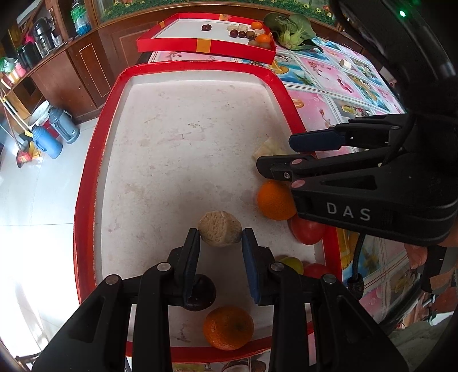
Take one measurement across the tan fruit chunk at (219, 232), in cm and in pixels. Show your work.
True span ≈ 2.5 cm
Endpoints: (217, 210), (222, 247)
Span in the image = √((222 − 217)² + (247 − 210)²) = 37 px
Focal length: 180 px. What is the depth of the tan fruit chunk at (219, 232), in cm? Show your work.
Depth = focal length × true span ÷ span in the image = 180 × 2.5 ÷ 37 = 12.2 cm
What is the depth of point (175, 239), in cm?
13.2
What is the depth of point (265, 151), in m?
0.147
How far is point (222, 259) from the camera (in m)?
0.130
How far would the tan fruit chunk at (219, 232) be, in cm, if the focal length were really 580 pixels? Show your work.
Depth = focal length × true span ÷ span in the image = 580 × 2.5 ÷ 37 = 39.2 cm
